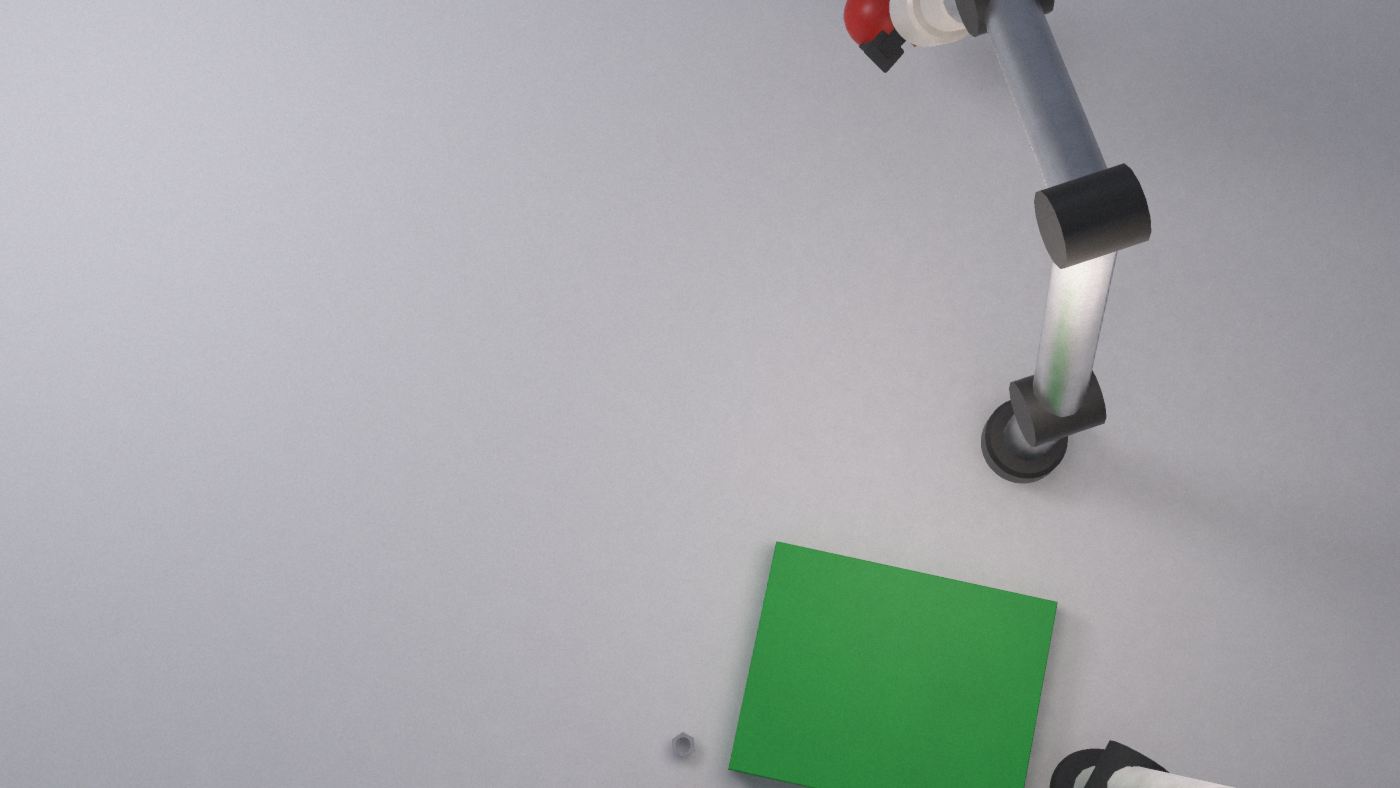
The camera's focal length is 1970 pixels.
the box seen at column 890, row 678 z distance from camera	1.71 m
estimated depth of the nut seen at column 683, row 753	1.71 m
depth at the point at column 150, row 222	1.82 m
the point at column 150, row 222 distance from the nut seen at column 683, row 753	0.69 m
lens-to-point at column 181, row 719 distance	1.72 m
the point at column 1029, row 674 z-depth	1.71 m
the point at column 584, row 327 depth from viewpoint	1.80 m
